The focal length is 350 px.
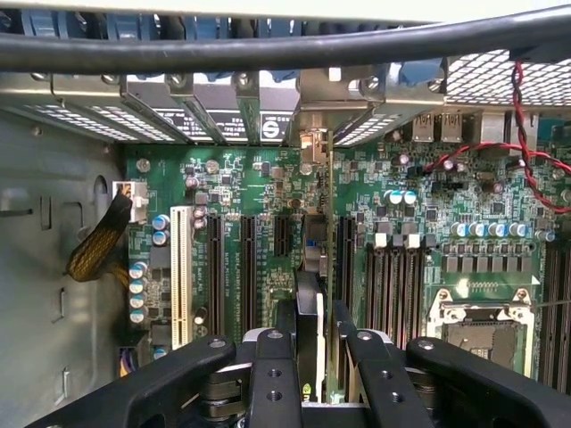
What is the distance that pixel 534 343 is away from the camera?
0.240 metres

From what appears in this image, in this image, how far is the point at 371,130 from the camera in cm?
16.0

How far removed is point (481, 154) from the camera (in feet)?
0.734

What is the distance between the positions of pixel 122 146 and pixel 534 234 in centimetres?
27.6

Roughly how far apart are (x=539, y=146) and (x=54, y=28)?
26.8 cm

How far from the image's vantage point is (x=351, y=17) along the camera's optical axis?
0.226ft

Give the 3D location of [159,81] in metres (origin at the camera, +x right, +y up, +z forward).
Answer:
(-0.038, 0.042, 0.107)

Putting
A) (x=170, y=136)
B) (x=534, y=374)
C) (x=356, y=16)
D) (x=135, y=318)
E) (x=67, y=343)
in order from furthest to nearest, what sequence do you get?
1. (x=534, y=374)
2. (x=135, y=318)
3. (x=170, y=136)
4. (x=67, y=343)
5. (x=356, y=16)

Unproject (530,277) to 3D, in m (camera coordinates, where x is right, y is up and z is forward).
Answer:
(0.167, -0.041, 0.237)

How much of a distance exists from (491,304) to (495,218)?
0.189ft

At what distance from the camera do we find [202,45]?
0.241 ft

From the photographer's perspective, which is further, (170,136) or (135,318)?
(135,318)

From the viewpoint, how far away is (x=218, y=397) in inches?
3.77

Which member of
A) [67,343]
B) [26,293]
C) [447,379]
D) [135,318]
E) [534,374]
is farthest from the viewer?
[534,374]

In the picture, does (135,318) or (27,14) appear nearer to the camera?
(27,14)

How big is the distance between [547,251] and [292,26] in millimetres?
240

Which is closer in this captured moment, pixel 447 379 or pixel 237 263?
pixel 447 379

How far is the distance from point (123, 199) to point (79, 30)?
9.1 centimetres

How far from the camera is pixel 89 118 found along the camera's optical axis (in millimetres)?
138

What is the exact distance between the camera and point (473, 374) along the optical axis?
0.086 m

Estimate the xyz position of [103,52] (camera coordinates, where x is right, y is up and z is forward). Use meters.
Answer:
(-0.038, 0.035, 0.072)

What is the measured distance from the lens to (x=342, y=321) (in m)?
0.129

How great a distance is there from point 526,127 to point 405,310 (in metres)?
0.131
